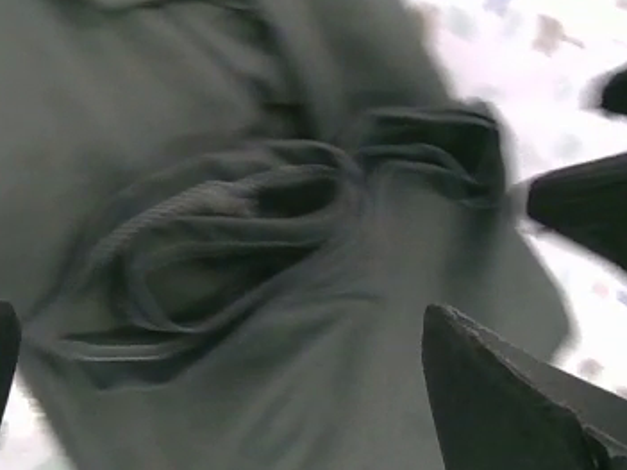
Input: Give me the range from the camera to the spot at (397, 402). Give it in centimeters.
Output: It's 29.4 centimeters away.
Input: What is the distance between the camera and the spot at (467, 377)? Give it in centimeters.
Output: That's 12.1 centimeters.
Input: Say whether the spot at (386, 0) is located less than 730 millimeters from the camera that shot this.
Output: Yes
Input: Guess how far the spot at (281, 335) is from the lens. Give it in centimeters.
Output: The camera is 26.4 centimeters from the spot at (281, 335).
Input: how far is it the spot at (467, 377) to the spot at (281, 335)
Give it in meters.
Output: About 0.148 meters apart.
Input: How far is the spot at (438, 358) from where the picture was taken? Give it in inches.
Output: 5.5 inches, roughly.
